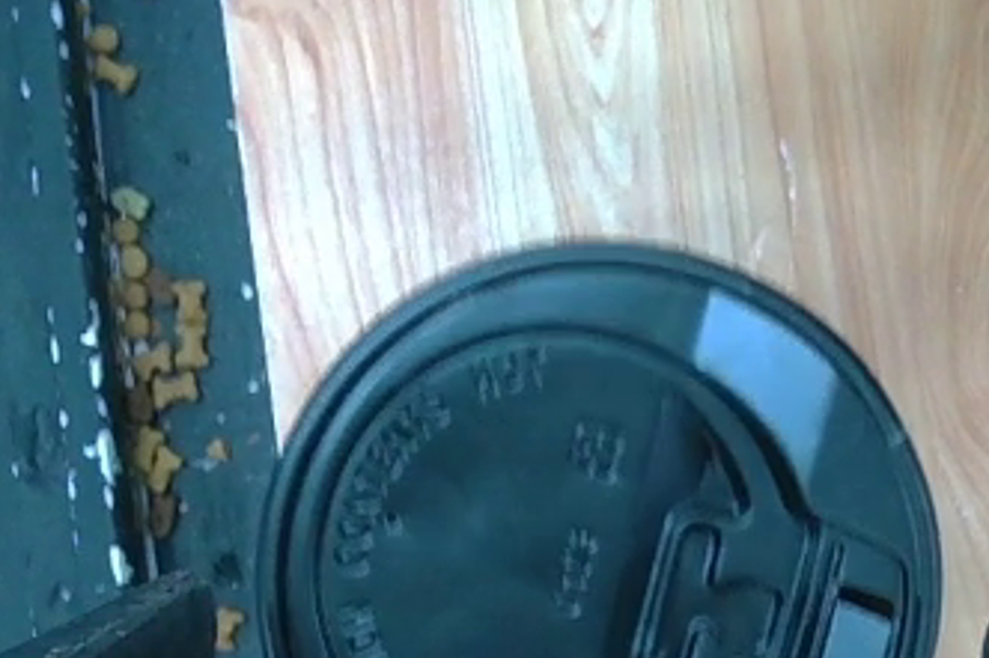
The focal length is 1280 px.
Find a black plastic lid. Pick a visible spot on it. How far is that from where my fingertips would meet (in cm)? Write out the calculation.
Where the fingertips would meet: pixel (597, 612), depth ≈ 14.9 cm
Black plastic lid: pixel (603, 546), depth ≈ 15.9 cm
Forward = object depth - fingertip depth = 15.9 - 14.9 = 1.0 cm
Right of the fingertips ≈ 0.0 cm
Down from the fingertips ≈ -0.7 cm
Total distance = √(forward² + right² + down²) = √(1.0² + 0.0² + (-0.7)²) = 1.2 cm
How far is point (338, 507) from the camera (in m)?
0.16
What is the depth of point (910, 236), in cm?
28.6
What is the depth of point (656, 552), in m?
0.16
